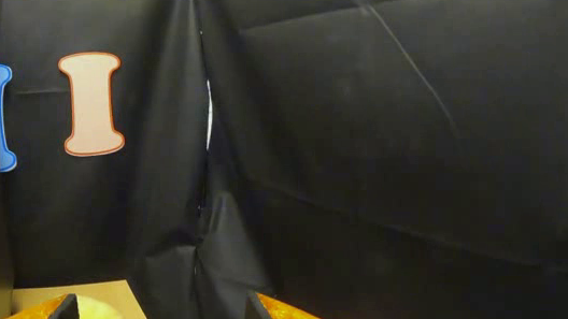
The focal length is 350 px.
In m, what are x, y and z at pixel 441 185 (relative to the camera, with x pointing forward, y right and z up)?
(0.239, 0.121, -0.021)

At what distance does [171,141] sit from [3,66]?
233 mm

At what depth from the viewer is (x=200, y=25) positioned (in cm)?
40.5

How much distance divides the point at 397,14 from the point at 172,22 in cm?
30.5

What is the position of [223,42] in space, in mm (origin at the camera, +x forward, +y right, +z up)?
(374, -63, 154)

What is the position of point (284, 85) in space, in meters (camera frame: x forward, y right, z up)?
(0.322, 0.003, 0.079)

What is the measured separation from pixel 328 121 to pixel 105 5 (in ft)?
1.052

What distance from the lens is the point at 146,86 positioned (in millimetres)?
401

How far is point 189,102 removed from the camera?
0.413 metres

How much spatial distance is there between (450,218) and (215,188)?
0.906 ft

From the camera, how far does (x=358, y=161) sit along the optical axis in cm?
28.2

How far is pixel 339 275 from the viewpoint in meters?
0.309

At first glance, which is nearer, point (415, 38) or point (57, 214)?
point (415, 38)

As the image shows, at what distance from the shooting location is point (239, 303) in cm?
38.1

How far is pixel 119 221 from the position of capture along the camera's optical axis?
1.305 ft

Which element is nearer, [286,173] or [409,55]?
[409,55]

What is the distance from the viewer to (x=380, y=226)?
277 mm

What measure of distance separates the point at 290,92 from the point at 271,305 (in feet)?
0.767

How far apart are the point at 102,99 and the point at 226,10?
19.4 cm

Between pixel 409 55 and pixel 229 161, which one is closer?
pixel 409 55

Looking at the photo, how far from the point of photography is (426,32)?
225 millimetres
